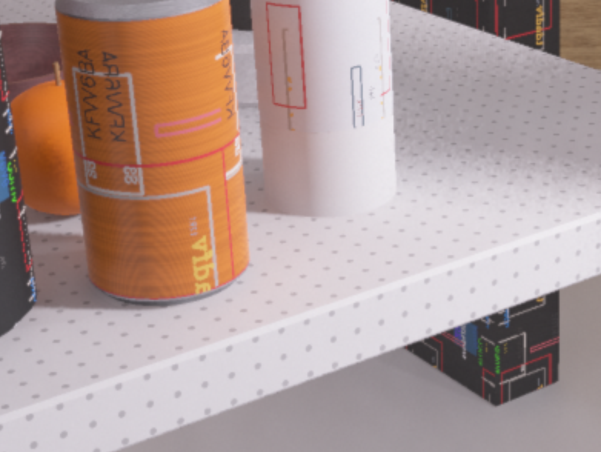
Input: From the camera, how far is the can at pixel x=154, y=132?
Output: 56.8cm.
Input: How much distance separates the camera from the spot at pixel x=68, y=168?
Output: 66.0cm.
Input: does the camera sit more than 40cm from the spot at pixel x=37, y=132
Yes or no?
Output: Yes.
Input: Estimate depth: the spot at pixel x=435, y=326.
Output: 62.6cm.
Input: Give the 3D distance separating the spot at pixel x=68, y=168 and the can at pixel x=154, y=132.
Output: 10.3cm.
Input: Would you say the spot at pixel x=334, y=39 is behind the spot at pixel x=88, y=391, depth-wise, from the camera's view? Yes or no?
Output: Yes.
